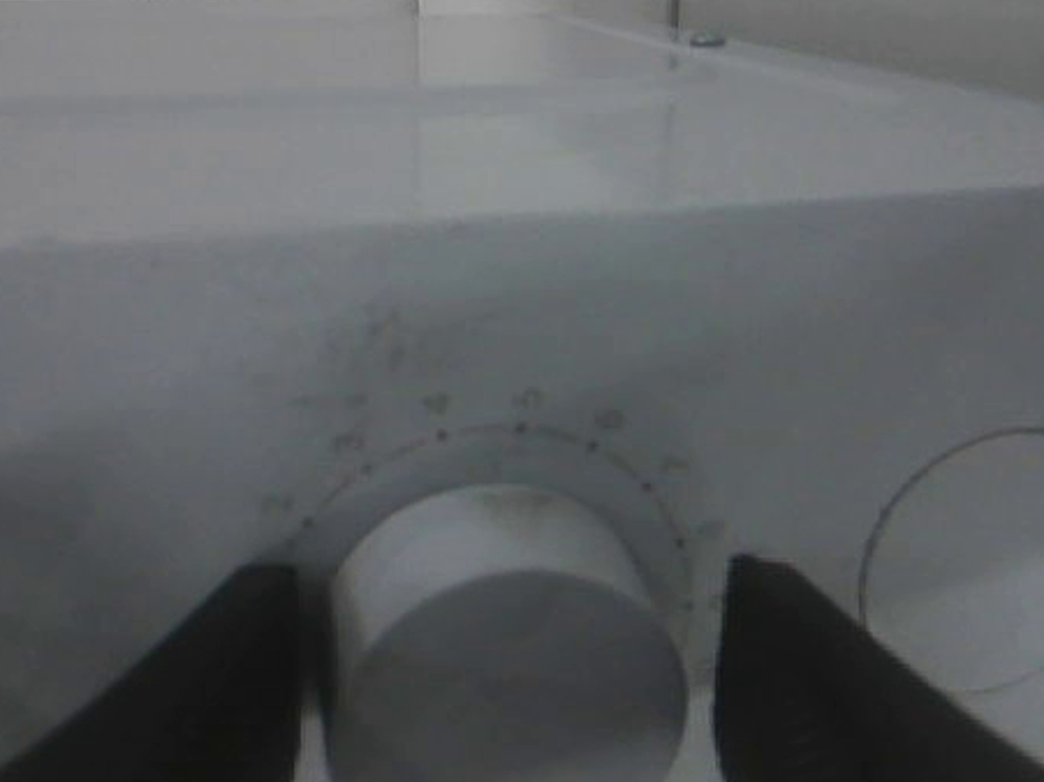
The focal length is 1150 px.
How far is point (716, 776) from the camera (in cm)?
14.2
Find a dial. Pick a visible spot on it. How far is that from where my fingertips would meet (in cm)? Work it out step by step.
Where the fingertips would meet: at (503, 648), depth: about 12.0 cm
Dial: at (498, 533), depth: about 11.3 cm
Forward = object depth - fingertip depth = 11.3 - 12.0 = -0.7 cm
Right of the fingertips: about 0.0 cm
Down from the fingertips: about -1.3 cm
Straight-line distance = sqrt(forward^2 + right^2 + down^2) = sqrt((-0.7)^2 + 0.0^2 + (-1.3)^2) = 1.5 cm
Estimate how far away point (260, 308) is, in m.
0.11
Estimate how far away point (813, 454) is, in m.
0.13
